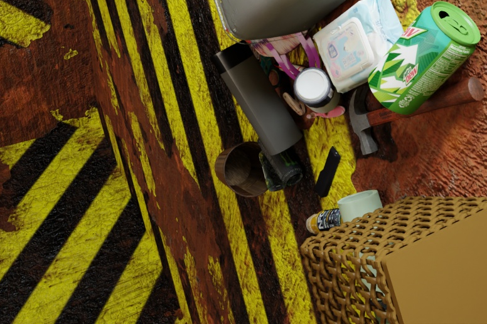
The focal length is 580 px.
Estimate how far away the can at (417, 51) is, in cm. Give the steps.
Edge pixels: (464, 11), (383, 106)
Actual size across the view ≈ 16.4 cm
Size in the image = √((464 − 383)² + (106 − 11)²) = 125 px
Depth = focal length × actual size / size in the image = 580 × 16.4 / 125 = 76.1 cm
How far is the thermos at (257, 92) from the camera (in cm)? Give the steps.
Edge pixels: (227, 47), (287, 149)
Actual size across the view ≈ 24.8 cm
Size in the image = √((287 − 227)² + (149 − 47)²) = 118 px
Depth = focal length × actual size / size in the image = 580 × 24.8 / 118 = 121.9 cm
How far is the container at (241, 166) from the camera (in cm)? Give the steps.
Edge pixels: (245, 142), (245, 197)
Actual size across the view ≈ 13.9 cm
Size in the image = 197 − 142 = 55 px
Depth = focal length × actual size / size in the image = 580 × 13.9 / 55 = 146.6 cm
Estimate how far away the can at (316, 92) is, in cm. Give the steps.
Edge pixels: (304, 69), (328, 112)
Actual size across the view ≈ 8.7 cm
Size in the image = √((328 − 304)² + (112 − 69)²) = 49 px
Depth = focal length × actual size / size in the image = 580 × 8.7 / 49 = 103.0 cm
